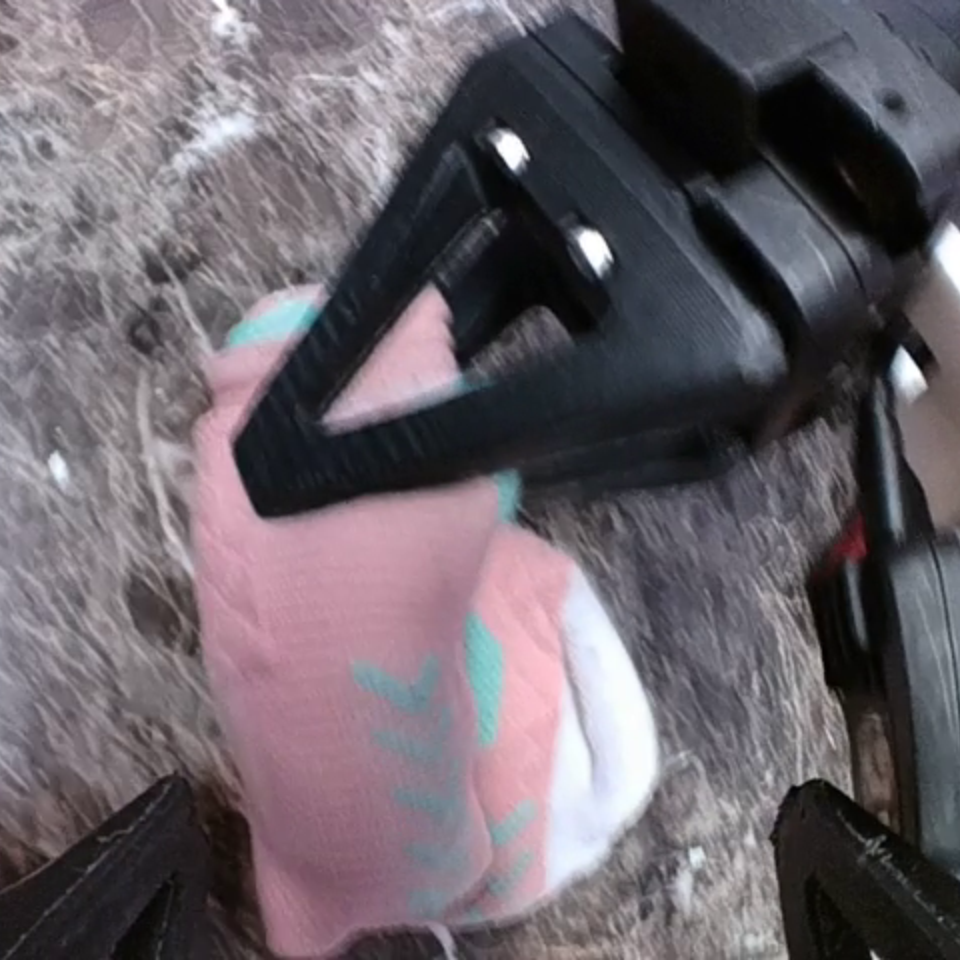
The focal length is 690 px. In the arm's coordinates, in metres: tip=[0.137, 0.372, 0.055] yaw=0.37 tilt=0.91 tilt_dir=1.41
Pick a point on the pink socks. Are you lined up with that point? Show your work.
Pink socks: at (377, 721)
Going straight down, the gripper lands at: (378, 790)
Gap right in the picture ≈ -0.018 m
Gap up in the picture ≈ 0.017 m
Picture right, in the arm's axes = (cos(yaw), sin(yaw)) = (cos(0.37), sin(0.37)) = (0.932, 0.362)
Picture up, in the arm's axes = (-sin(yaw), cos(yaw)) = (-0.362, 0.932)
Move = gap right · picture right + gap up · picture up = -0.018 · (0.932, 0.362) + 0.017 · (-0.362, 0.932) = (-0.023, 0.009) m
New position = tip + move = (0.137, 0.372) + (-0.023, 0.009) = (0.114, 0.381) m
Distance to move = √((-0.023)² + 0.009²) = 0.025 m
Lined up (within 0.02 m)? 0.025 ≥ 0.02, so no
